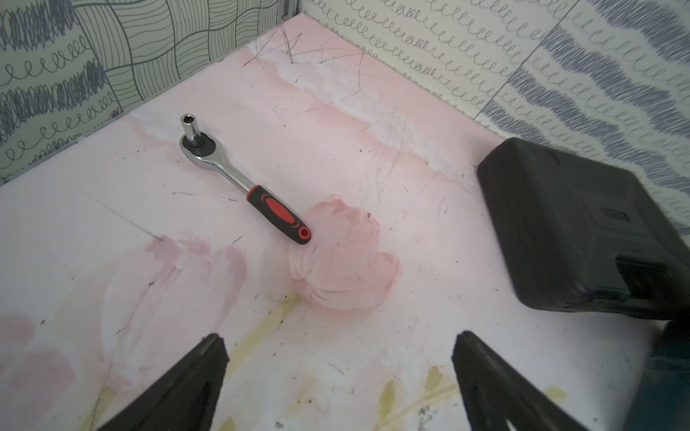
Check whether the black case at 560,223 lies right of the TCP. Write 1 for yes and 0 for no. 1
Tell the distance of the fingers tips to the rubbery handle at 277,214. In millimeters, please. 138 mm.
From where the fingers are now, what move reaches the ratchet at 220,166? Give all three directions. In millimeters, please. 115 mm left, 19 mm up and 162 mm forward, relative to the hand.
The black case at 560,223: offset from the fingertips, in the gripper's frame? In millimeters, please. The TCP reaches the black case at 560,223 after a tool-frame translation of 220 mm right, 32 mm down and 148 mm forward.
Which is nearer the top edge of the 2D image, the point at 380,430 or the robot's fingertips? The robot's fingertips are closer to the top edge than the point at 380,430.
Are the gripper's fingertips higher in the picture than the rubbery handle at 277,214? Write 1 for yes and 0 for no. 0.
